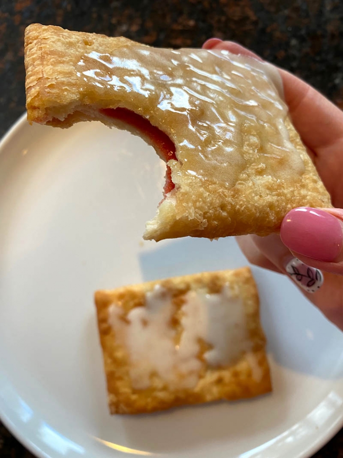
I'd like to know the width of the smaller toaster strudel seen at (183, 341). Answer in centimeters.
About 8.1 centimetres
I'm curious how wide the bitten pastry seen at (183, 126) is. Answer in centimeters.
About 7.1 centimetres
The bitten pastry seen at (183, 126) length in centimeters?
About 12.1 centimetres
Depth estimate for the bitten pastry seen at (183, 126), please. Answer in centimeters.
About 19.2 centimetres
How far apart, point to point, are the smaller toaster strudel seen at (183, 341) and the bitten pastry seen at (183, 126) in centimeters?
About 12.8 centimetres
